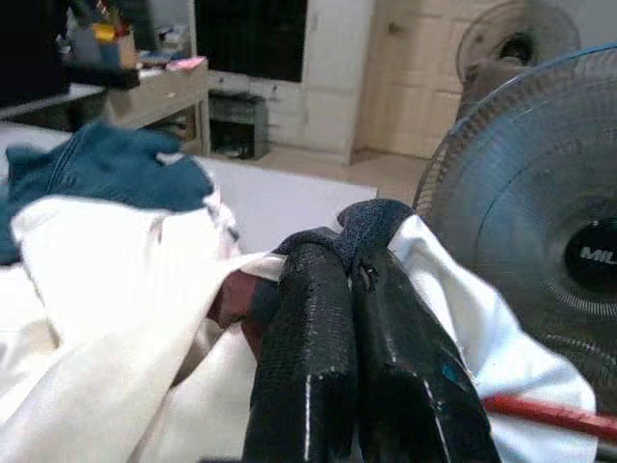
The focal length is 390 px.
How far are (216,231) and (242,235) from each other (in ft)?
0.487

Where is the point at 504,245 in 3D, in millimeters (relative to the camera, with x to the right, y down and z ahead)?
(262, 16, 525)

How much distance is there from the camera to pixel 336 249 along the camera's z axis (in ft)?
0.292

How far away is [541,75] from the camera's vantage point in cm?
47.0

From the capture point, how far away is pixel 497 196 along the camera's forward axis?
51.2 centimetres

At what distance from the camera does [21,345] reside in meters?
0.187

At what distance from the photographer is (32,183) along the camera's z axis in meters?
0.461

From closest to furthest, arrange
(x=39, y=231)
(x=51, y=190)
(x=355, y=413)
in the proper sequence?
(x=355, y=413), (x=39, y=231), (x=51, y=190)

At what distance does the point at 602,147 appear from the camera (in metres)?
0.472

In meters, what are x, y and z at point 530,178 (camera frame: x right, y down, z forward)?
(0.280, -0.069, 0.493)

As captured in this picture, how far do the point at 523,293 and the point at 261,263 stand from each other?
533mm

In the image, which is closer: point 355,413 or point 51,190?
point 355,413

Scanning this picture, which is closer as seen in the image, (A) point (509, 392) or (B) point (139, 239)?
(A) point (509, 392)

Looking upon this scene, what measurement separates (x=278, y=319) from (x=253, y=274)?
0.039 meters

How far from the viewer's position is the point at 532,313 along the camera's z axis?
53.9 centimetres

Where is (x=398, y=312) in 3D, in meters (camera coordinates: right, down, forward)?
(0.015, 0.013, 0.066)

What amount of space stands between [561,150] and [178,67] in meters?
1.259

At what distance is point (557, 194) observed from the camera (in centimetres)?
48.9

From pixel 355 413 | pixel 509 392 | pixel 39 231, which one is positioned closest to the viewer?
pixel 355 413

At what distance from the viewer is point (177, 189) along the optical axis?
465mm

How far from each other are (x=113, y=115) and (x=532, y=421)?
1.234 metres

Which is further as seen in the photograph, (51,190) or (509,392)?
(51,190)

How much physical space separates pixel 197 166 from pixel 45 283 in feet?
1.043
